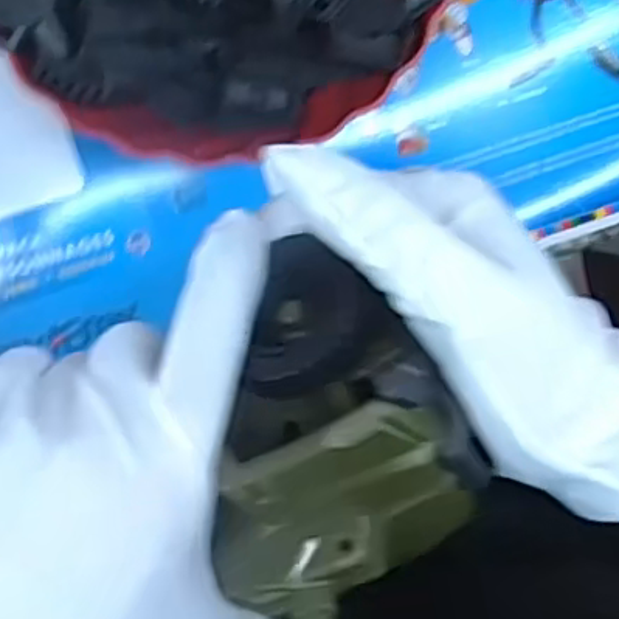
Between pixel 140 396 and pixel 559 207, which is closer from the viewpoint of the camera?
pixel 140 396

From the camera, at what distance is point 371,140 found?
0.489 meters

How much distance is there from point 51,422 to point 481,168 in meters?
0.346

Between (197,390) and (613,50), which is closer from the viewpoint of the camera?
(197,390)

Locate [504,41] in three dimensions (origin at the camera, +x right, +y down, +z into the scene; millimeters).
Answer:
(109, -150, 487)

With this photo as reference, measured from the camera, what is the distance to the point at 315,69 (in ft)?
1.435

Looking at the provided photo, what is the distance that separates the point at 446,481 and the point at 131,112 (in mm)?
281

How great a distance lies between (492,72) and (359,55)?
0.096m

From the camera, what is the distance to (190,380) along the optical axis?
219mm

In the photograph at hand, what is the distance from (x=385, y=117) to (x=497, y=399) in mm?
297

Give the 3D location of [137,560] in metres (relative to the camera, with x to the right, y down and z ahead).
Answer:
(-0.039, 0.056, 0.204)

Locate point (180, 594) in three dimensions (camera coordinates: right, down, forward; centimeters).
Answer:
(-3.1, 6.7, 21.8)

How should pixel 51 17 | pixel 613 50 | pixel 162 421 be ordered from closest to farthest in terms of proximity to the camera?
pixel 162 421 → pixel 51 17 → pixel 613 50

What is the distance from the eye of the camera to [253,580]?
0.777ft

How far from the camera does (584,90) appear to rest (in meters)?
0.496

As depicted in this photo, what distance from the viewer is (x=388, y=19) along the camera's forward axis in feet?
1.432

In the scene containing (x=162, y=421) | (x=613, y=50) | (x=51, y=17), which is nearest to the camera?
(x=162, y=421)

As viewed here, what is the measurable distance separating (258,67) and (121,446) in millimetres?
269

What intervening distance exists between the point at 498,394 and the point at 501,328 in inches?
0.63

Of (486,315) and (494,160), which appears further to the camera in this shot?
(494,160)

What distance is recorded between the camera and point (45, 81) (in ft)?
1.369

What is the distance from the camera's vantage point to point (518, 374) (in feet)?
0.723

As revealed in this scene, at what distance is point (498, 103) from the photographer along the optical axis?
0.494m
